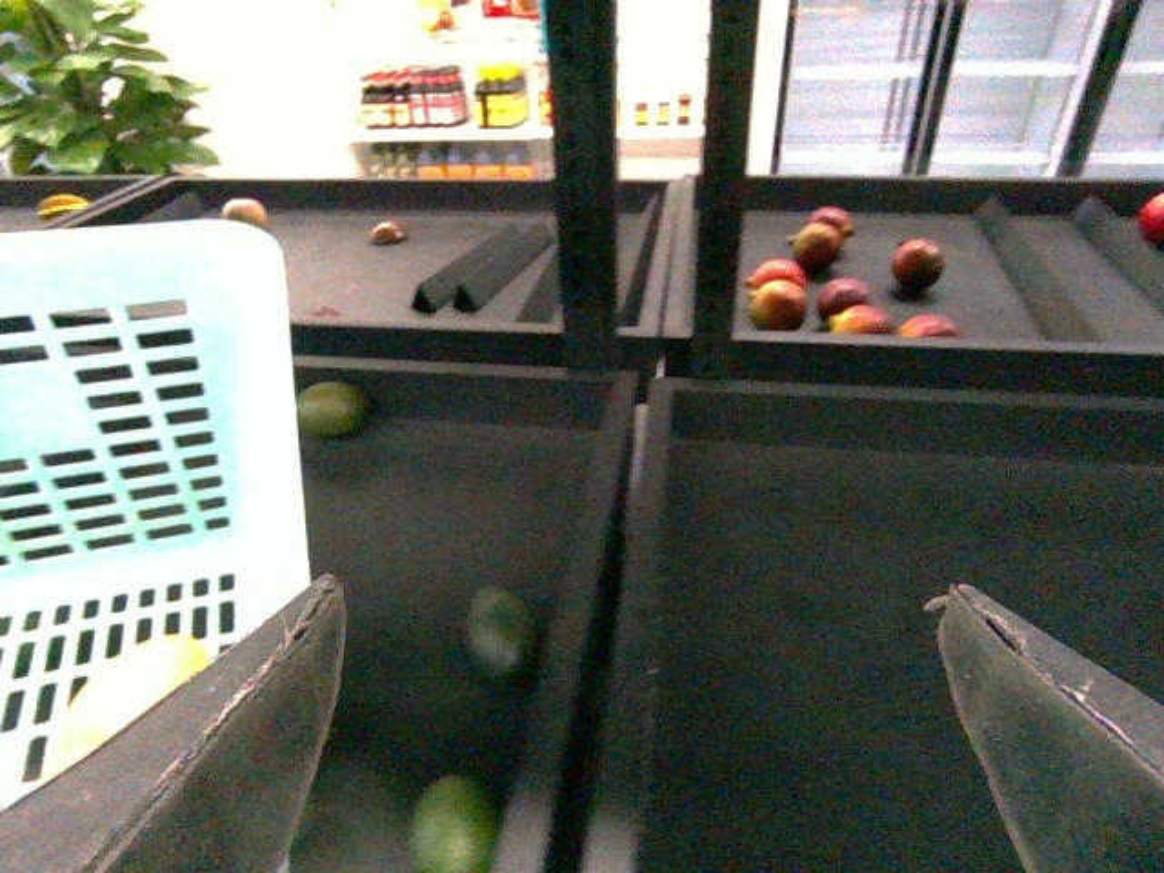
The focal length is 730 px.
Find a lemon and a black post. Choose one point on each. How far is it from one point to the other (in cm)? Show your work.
Lemon: pixel (455, 819), depth ≈ 43.5 cm
Black post: pixel (579, 26), depth ≈ 62.9 cm
Difference in the image plane ≈ 59.7 cm
Depth difference = 62.9 - 43.5 = 19.4 cm
Distance = √(difference in the image plane² + depth difference²) = √(59.7² + 19.4²) = 62.8 cm
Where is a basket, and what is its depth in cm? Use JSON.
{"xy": [151, 490], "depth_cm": 37.8}
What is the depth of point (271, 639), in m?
0.08
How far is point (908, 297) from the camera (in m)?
1.10
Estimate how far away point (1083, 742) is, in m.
0.07
